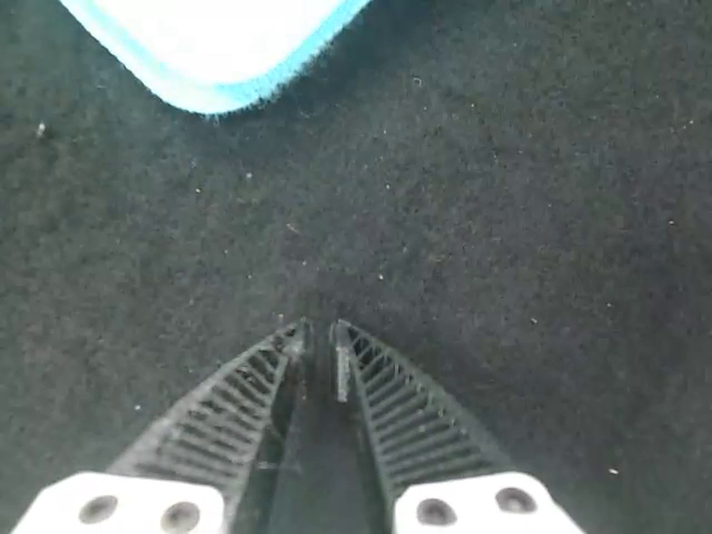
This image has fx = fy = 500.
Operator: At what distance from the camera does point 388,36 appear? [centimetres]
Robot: ~14.9 cm.
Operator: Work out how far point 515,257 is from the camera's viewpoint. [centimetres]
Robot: ~14.7 cm.
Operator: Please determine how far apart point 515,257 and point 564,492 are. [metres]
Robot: ~0.068 m.
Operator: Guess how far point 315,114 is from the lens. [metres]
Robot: ~0.145 m.
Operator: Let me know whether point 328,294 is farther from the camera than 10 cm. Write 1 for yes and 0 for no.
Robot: 1
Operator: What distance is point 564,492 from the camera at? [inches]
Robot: ~5.6 in.
